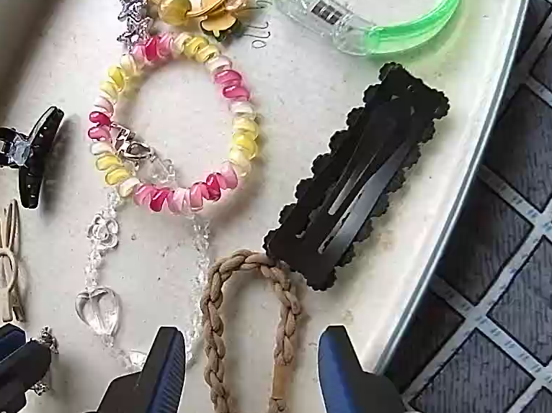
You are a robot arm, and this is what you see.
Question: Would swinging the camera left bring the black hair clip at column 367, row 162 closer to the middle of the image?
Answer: no

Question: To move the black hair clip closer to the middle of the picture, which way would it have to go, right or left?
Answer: left

